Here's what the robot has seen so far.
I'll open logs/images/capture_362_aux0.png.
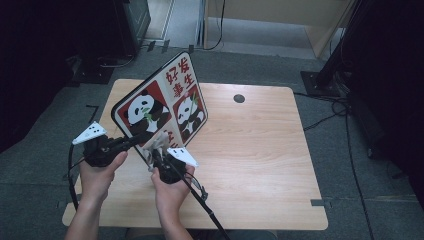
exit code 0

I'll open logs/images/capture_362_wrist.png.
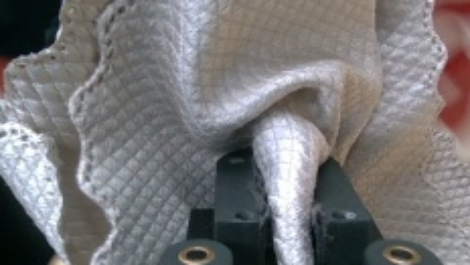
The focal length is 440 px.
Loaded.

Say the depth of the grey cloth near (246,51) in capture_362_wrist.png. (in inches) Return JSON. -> {"value_in": 3.7}
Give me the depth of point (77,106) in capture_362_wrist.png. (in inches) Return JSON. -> {"value_in": 3.5}
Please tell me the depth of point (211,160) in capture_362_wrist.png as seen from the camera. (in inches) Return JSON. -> {"value_in": 4.1}
